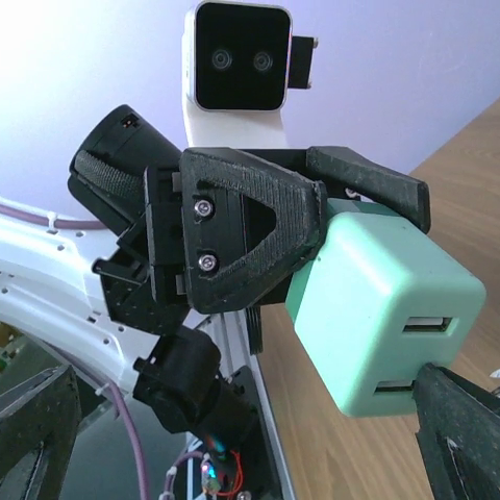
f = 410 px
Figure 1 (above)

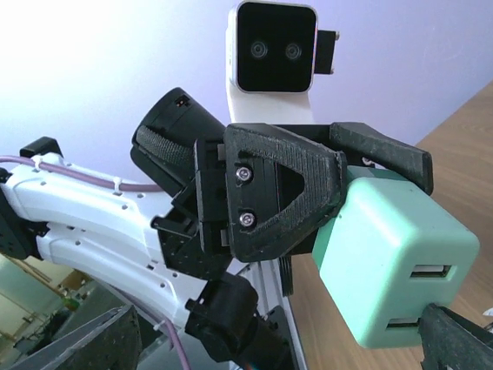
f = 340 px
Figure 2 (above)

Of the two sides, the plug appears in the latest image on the right.
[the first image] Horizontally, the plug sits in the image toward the right.
